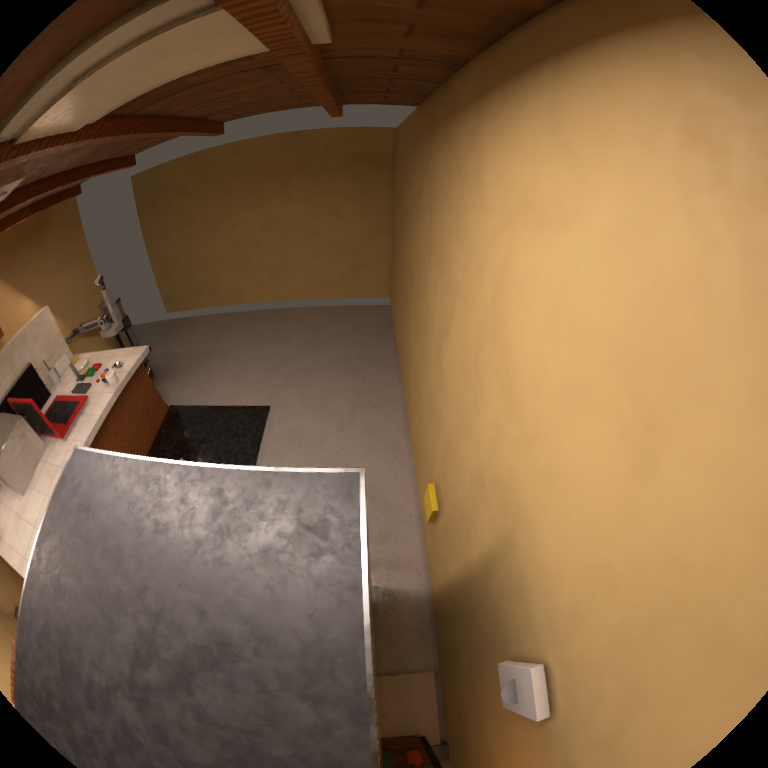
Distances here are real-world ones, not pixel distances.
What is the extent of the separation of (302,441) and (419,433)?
121.5 centimetres

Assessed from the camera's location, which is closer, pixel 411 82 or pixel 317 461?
pixel 411 82

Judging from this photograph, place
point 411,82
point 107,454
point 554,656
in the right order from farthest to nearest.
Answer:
point 411,82
point 107,454
point 554,656

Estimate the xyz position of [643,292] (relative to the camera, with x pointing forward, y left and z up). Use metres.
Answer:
(0.335, -0.422, 0.149)

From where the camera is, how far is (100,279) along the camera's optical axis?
223.6 centimetres

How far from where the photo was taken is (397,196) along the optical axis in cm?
354.8

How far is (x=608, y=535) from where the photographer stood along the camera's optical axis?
39.6cm

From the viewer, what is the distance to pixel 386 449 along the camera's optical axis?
9.420 ft

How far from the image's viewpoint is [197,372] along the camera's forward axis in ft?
11.893

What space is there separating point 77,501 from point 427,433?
2.068 meters

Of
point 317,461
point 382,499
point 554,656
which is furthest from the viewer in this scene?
point 317,461

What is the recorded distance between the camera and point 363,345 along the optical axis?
4.126m

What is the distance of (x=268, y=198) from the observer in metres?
3.821

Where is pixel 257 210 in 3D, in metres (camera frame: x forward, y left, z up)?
(3.931, 2.050, 2.812)

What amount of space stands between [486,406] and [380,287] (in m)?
4.451

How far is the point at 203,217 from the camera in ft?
12.573

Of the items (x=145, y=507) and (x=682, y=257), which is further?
(x=145, y=507)

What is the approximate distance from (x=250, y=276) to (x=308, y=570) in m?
5.335

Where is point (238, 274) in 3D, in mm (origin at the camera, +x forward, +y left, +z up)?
(4667, 2631, 1980)

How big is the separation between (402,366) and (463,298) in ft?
7.661

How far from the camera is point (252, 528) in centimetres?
52.0

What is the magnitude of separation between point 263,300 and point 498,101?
5.221 meters

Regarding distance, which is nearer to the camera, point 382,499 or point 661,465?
point 661,465
